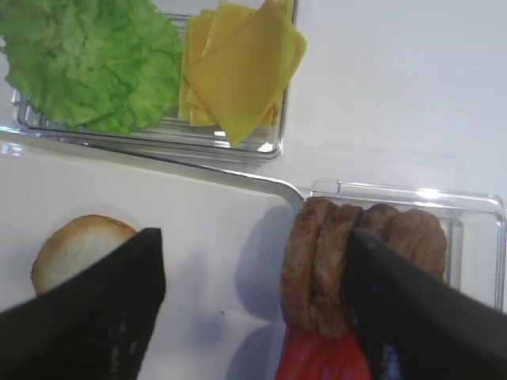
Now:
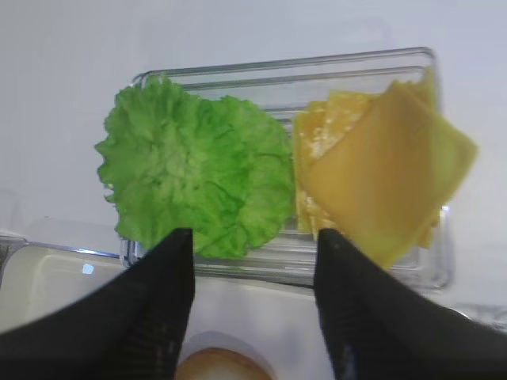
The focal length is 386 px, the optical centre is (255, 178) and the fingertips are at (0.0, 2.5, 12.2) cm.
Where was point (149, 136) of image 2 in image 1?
[47, 10]
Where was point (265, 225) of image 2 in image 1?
[151, 110]
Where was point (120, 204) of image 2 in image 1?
[11, 58]
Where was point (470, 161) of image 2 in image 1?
[301, 55]
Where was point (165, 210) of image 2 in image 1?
[57, 80]
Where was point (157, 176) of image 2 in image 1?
[52, 49]
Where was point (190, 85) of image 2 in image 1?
out of view
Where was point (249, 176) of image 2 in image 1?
[142, 67]
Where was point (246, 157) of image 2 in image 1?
[140, 50]
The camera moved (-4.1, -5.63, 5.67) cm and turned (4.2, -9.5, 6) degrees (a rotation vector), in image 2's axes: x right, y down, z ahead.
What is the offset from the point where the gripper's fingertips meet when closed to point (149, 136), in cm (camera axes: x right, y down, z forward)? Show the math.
Match in image 1: (47, 10)
Lens distortion: small
Corrected for the turn = (47, 10) rotated by (-4.2, 9.5, -6) degrees = (114, 70)
Shift in y = 70 − 136 = -66 px
Pixels from centre = 70 − 178 = -108 px
Depth = (focal length × move down − pixels from centre × move ahead) ÷ shift = (386 × (-5.63) − (-108) × 5.67) ÷ (-66) = (-2173.18 − (-612.36)) ÷ (-66) = -1560.82 ÷ (-66) = 23.6 cm
Right of the camera = (x − centre x) × depth ÷ focal length = (149 − 255) × 23.6 ÷ 386 = -6.5 cm
Down from the camera = (y − centre y) × depth ÷ focal length = (136 − 178) × 23.6 ÷ 386 = -2.6 cm
From the fingertips = (right, down, depth) − fingertips = (-6.5, -2.6, 23.6) − (0.0, 2.5, 12.2) = (-6.5, -5.1, 11.4) cm
If I closed now, would that point be between the fingertips? no
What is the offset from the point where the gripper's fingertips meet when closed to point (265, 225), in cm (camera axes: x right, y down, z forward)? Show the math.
Match in image 1: (151, 110)
Lens distortion: small
Corrected for the turn = (151, 110) rotated by (-4.2, 9.5, -6) degrees = (213, 148)
Shift in y = 148 − 225 = -77 px
Pixels from centre = 148 − 178 = -30 px
Depth = (focal length × move down − pixels from centre × move ahead) ÷ shift = (386 × (-5.63) − (-30) × 5.67) ÷ (-77) = (-2173.18 − (-170.1)) ÷ (-77) = -2003.08 ÷ (-77) = 26.0 cm
Right of the camera = (x − centre x) × depth ÷ focal length = (265 − 255) × 26.0 ÷ 386 = 0.7 cm
Down from the camera = (y − centre y) × depth ÷ focal length = (225 − 178) × 26.0 ÷ 386 = 3.2 cm
From the fingertips = (right, down, depth) − fingertips = (0.7, 3.2, 26.0) − (0.0, 2.5, 12.2) = (0.7, 0.7, 13.8) cm
If I closed now, would that point be between the fingertips? no
